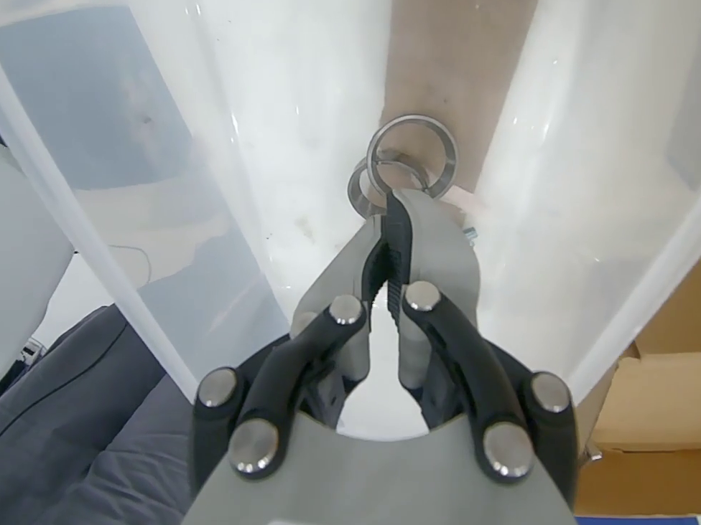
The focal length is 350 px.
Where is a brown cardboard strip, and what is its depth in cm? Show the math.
Position in the image: (462, 30)
Endpoints: (389, 41), (517, 65)
Size in pixels = √((517 − 389)² + (65 − 41)²) = 130 px
Actual size ≈ 6.0 cm
Depth = focal length × actual size ÷ size in pixels = 350 × 6.0 ÷ 130 = 16.2 cm
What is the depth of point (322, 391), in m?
0.079
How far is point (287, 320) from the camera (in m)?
0.317
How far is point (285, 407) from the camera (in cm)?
6.5
